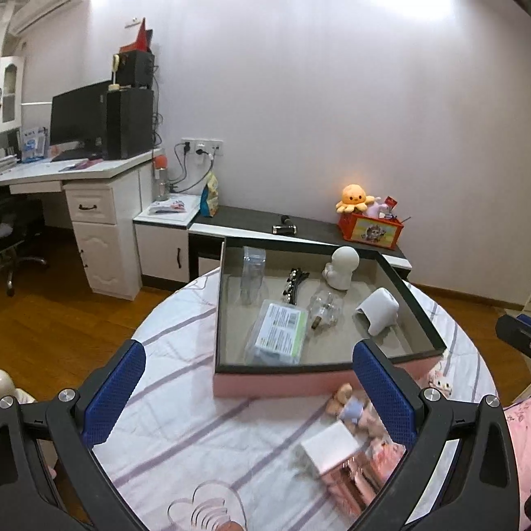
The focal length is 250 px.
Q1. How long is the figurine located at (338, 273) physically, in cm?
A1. 7.1 cm

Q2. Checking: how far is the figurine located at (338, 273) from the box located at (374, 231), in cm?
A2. 100.7 cm

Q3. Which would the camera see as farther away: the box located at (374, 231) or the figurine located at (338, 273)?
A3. the box

